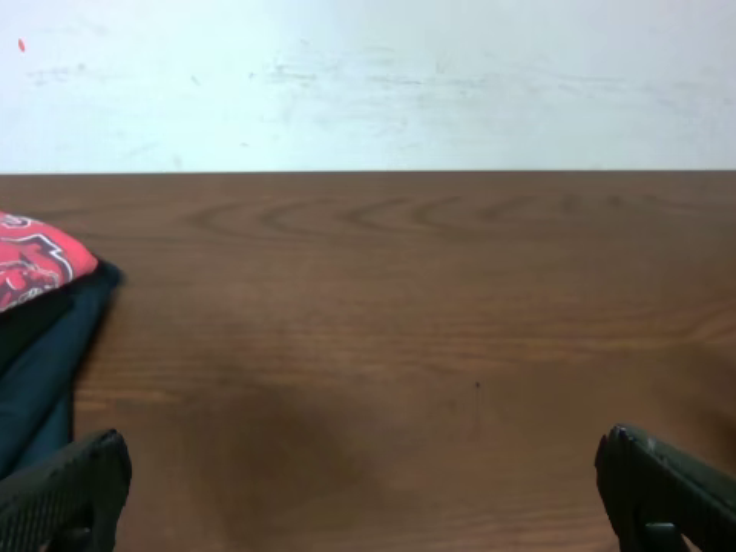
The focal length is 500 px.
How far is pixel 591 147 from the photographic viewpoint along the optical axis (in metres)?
0.789

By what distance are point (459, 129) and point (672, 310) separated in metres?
0.371

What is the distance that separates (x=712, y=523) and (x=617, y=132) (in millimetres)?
830

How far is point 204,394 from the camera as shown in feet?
1.530

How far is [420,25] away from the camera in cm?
60.1

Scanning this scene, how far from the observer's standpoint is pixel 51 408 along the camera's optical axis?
40.9 cm

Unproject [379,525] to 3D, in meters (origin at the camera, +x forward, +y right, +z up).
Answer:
(0.409, 0.009, -0.205)

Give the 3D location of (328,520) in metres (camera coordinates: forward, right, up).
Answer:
(0.406, -0.032, -0.200)

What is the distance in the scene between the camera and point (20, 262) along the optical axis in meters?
0.386

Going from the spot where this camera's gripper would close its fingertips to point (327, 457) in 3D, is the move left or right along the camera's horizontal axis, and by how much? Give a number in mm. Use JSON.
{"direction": "left", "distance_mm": 35}

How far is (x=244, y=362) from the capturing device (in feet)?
1.624

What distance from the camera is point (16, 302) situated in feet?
1.239

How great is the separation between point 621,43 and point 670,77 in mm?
115

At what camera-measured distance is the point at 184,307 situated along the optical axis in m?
0.531

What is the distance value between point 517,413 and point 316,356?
21.0 centimetres

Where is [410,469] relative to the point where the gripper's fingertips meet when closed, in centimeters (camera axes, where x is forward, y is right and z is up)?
(34.9, 3.9, -13.9)

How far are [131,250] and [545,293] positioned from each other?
0.499 metres

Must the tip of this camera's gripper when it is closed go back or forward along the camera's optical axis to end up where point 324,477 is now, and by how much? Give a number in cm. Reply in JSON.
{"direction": "forward", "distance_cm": 33.4}

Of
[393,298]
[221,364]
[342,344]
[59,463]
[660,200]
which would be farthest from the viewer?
[660,200]

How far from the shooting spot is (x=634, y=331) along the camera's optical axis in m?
0.593

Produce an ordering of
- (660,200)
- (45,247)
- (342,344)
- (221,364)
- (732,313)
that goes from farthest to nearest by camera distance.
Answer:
(660,200) > (732,313) > (342,344) > (221,364) > (45,247)

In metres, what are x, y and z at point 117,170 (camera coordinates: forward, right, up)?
(0.664, -0.336, 0.141)

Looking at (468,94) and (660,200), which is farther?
(660,200)

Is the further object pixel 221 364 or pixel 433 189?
pixel 433 189

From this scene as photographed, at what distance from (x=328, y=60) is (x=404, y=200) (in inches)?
8.25

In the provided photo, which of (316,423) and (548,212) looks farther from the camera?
(548,212)

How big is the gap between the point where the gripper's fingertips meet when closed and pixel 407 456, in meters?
0.382
